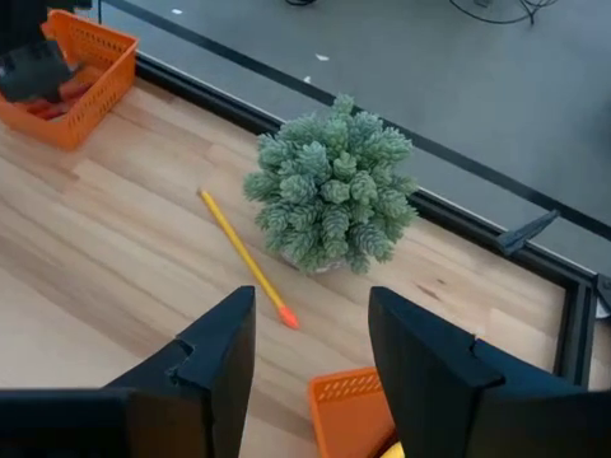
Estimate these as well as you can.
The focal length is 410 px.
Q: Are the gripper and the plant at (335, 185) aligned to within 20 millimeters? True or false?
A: false
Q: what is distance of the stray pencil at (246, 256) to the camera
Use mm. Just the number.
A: 407
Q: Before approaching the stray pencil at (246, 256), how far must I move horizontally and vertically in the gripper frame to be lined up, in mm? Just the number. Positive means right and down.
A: (-42, 111)
